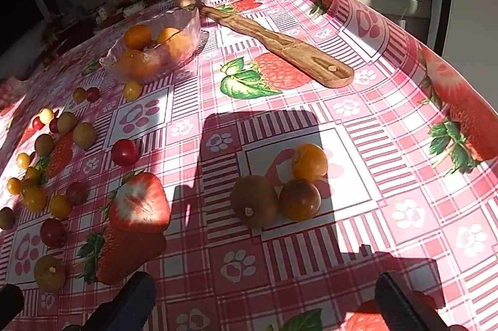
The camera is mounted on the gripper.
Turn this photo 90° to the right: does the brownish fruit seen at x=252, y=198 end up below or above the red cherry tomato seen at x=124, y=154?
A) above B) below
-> B
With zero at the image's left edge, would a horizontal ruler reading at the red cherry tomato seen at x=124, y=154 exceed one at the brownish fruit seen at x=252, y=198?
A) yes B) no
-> B
